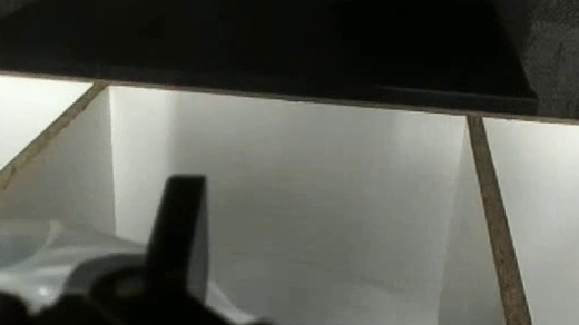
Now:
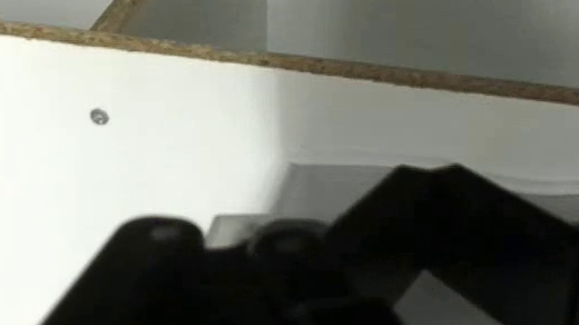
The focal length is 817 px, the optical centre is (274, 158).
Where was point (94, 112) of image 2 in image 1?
out of view
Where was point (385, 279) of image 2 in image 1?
on the gripper
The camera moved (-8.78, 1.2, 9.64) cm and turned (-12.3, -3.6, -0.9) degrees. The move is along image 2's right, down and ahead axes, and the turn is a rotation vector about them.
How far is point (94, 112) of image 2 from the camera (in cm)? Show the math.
Same point in image 1: out of view, so can't triangulate
Depth ≈ 33.2 cm
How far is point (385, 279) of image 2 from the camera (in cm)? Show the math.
Same point in image 1: it moves with the camera, so can't triangulate
Depth ≈ 12.2 cm
